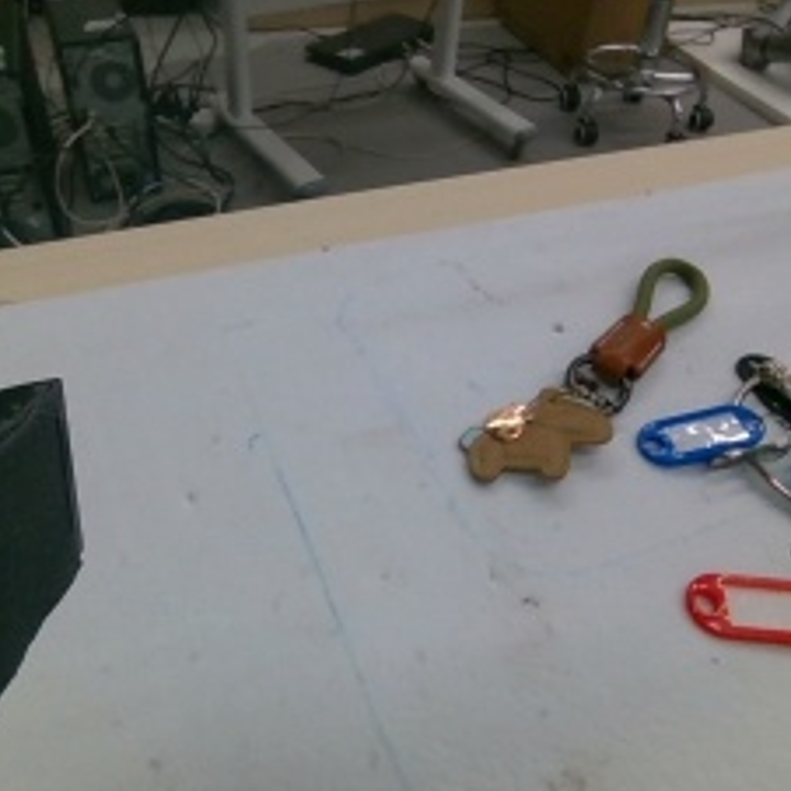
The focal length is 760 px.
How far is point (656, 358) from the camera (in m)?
0.321
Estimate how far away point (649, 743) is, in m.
0.208
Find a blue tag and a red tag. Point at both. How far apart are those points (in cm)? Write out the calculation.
Blue tag: pixel (701, 435), depth ≈ 28.9 cm
Red tag: pixel (761, 614), depth ≈ 23.9 cm
Difference across the image ≈ 5.2 cm
Depth difference = 28.9 - 23.9 = 5.0 cm
Distance = sqrt(difference across the image^2 + depth difference^2) = sqrt(5.2^2 + 5.0^2) = 7.2 cm
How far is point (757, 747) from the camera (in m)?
0.209
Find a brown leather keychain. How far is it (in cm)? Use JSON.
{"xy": [572, 411], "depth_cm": 29.0}
